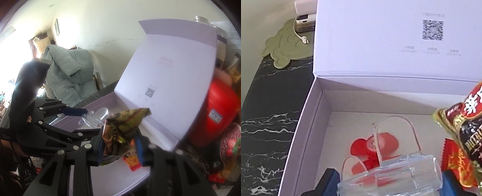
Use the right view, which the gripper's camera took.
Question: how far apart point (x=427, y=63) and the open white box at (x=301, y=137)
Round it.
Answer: That's roughly 13 centimeters.

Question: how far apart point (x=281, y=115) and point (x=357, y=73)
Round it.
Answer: That's roughly 12 centimeters.

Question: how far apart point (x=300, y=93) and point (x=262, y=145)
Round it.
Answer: That's roughly 8 centimeters.

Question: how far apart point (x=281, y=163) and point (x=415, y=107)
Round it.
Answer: That's roughly 16 centimeters.

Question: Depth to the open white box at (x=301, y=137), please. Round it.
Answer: Estimated at 17 centimeters.

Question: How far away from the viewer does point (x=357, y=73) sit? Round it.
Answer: 20 centimeters from the camera.

